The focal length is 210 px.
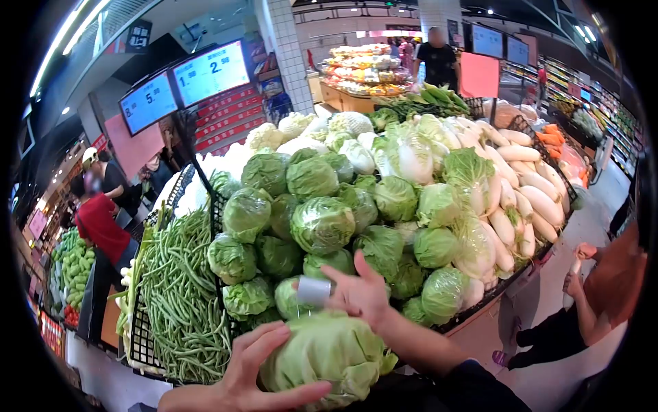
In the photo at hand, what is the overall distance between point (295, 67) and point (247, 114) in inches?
52.48

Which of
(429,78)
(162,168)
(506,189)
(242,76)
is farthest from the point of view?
(429,78)

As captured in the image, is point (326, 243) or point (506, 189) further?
point (506, 189)

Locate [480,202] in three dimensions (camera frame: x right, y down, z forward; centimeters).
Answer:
(45.7, 0.9, 53.5)

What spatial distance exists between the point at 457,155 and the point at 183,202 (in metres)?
1.11

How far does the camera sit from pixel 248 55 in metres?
2.44

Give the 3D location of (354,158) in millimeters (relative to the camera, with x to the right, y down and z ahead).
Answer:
(82, -148, 755)

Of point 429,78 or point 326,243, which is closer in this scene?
point 326,243

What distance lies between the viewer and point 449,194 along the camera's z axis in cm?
45.3

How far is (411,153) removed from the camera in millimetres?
575

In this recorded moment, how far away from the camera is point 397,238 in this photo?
47.1 cm

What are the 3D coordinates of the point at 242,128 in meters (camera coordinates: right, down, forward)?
(-1.370, -1.088, 2.890)

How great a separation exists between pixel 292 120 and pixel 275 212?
0.61 metres

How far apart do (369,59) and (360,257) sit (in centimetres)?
297.9

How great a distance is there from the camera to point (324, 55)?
15.987ft

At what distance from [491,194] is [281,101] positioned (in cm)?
239.4

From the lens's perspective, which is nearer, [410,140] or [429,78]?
[410,140]

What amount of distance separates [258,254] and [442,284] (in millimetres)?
445

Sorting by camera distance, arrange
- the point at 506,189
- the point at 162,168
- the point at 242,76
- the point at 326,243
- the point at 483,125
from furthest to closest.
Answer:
1. the point at 162,168
2. the point at 483,125
3. the point at 506,189
4. the point at 242,76
5. the point at 326,243

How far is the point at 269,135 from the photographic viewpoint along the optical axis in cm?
91.4

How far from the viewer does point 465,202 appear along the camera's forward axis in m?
0.56

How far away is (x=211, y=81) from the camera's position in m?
0.46

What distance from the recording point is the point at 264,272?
50.7cm
